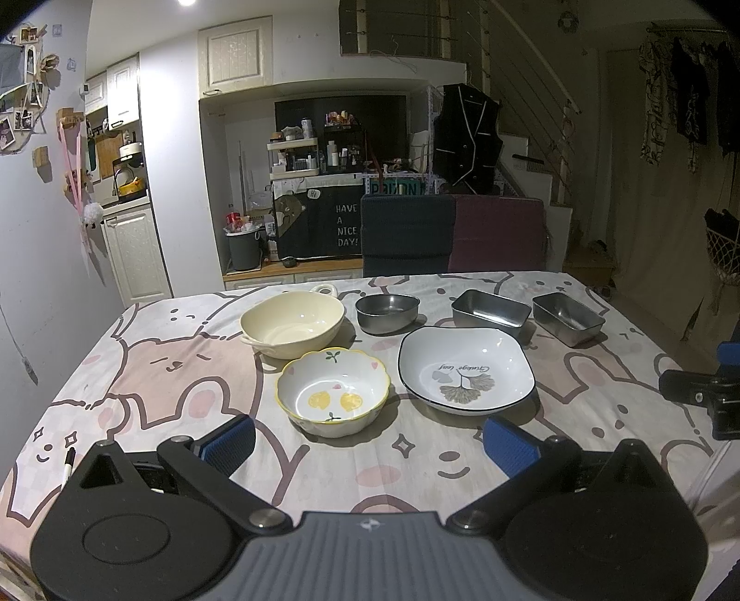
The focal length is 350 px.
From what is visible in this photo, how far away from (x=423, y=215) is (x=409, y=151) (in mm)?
1358

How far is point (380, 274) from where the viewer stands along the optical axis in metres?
1.49

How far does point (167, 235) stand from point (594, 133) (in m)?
3.54

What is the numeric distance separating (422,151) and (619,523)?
7.999 ft

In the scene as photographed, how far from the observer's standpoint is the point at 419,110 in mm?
2005

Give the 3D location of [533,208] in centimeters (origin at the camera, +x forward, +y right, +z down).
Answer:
(205.2, 111.3, -88.5)

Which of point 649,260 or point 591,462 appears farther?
point 649,260

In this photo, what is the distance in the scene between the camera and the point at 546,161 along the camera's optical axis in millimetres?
2027

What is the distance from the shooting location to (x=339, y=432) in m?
0.40

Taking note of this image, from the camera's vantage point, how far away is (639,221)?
215.2 centimetres

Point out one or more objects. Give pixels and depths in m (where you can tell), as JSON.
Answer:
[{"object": "cream bowl", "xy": [292, 324], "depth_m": 0.650}, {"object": "pen", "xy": [70, 463]}, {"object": "white plate", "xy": [467, 368], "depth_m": 0.519}, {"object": "table", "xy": [162, 370], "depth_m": 0.533}, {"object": "lemon-patterned bowl", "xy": [333, 391], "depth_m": 0.479}, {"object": "small steel bowl", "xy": [387, 313]}]

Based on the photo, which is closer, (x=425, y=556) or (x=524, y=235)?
(x=425, y=556)

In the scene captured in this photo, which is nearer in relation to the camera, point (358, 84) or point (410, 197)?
point (410, 197)

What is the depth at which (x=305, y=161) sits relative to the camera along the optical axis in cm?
203.9

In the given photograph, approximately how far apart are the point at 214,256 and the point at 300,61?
1415 mm

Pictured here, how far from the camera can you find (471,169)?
1975 millimetres

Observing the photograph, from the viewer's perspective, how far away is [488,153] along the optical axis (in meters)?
1.93

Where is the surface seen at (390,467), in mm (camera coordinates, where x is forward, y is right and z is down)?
(374, 23, 147)
